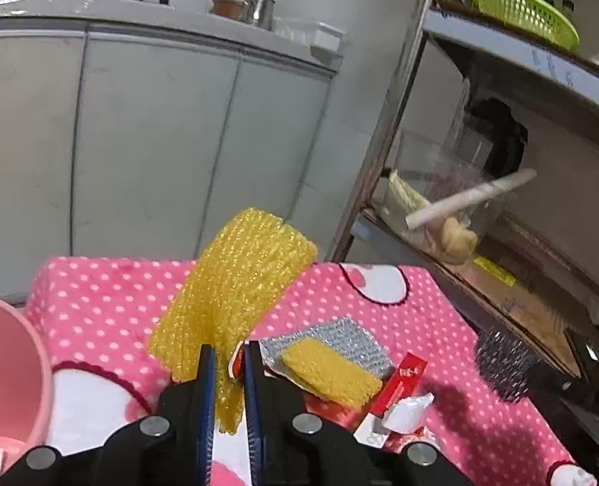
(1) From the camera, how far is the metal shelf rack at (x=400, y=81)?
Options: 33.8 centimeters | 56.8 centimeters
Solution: 56.8 centimeters
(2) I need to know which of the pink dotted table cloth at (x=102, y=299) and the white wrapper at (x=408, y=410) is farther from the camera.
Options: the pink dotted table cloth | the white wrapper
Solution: the pink dotted table cloth
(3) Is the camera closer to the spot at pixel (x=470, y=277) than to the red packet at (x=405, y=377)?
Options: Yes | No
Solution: No
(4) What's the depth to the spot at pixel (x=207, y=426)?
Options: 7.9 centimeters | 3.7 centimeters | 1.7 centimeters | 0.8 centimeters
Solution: 7.9 centimeters
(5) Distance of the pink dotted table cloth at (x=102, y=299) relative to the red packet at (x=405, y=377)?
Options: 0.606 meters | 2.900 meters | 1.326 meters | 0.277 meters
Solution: 0.277 meters
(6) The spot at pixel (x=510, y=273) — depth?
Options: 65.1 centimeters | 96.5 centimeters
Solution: 65.1 centimeters
